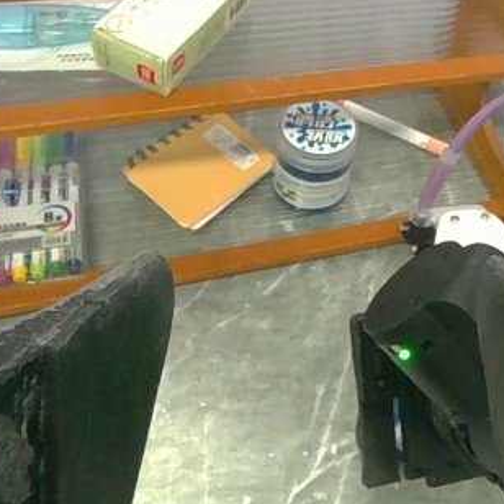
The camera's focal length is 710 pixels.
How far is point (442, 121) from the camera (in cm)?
69.5
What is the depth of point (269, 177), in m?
0.61
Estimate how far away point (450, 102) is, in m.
0.70
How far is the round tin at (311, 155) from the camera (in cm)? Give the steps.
Actual size ≈ 6.0 cm
Edges: (276, 152), (352, 159)
Size in the image = sqrt((352 - 276)^2 + (159 - 152)^2) = 76 px
Distance = focal length * actual size / size in the image = 710 * 6.0 / 76 = 56.1 cm
